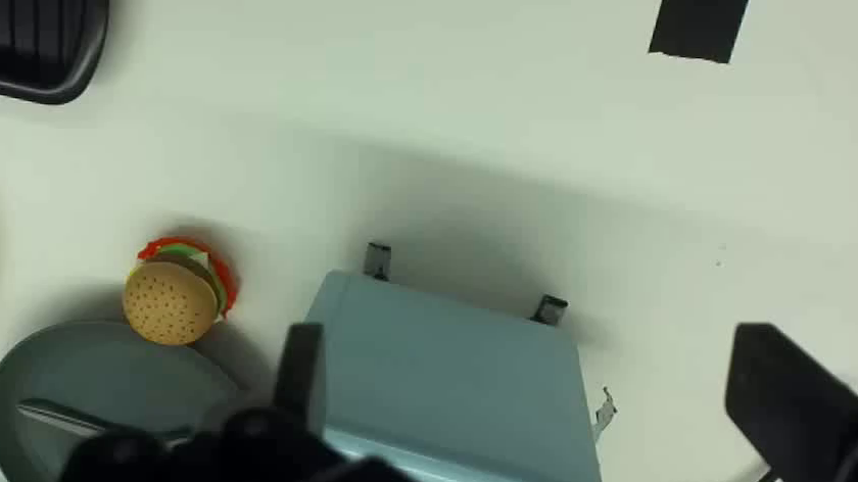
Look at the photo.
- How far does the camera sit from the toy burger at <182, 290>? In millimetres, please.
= 528
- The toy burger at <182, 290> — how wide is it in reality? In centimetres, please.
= 8
